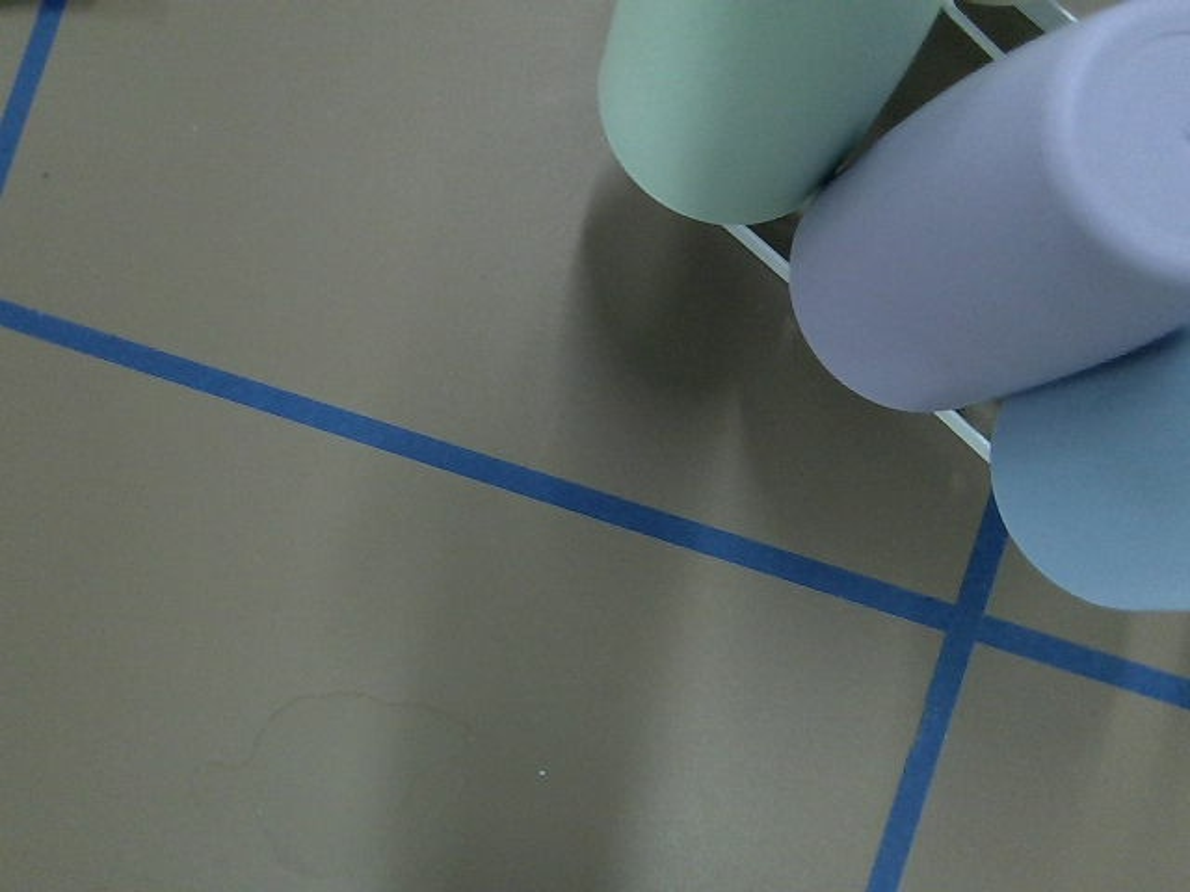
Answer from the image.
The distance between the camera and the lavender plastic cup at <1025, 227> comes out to 158 mm.
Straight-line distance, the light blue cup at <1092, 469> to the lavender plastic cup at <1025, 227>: 75 mm.
